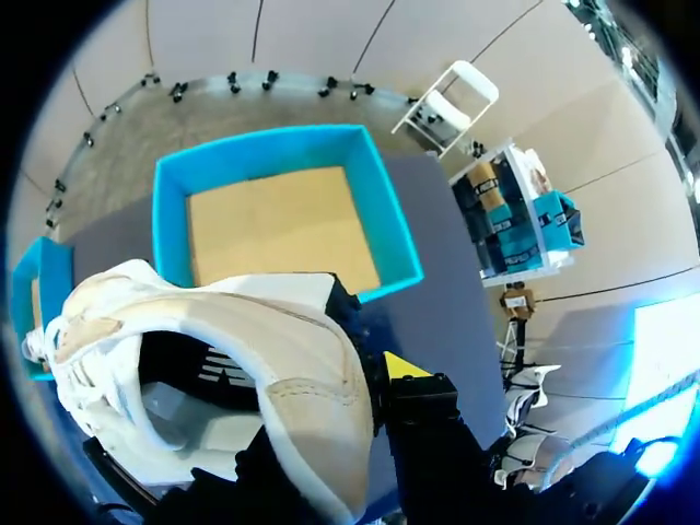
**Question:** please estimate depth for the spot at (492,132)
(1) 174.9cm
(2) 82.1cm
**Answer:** (1) 174.9cm

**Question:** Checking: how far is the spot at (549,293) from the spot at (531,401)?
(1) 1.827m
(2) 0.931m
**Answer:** (2) 0.931m

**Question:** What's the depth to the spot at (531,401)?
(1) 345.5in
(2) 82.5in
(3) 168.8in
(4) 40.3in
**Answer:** (4) 40.3in

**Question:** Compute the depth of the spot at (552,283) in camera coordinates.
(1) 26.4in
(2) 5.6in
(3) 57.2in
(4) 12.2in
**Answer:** (3) 57.2in

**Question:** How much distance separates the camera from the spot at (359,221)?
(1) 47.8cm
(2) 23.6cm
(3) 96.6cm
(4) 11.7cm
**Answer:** (1) 47.8cm

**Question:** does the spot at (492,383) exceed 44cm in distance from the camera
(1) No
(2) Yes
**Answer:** (2) Yes

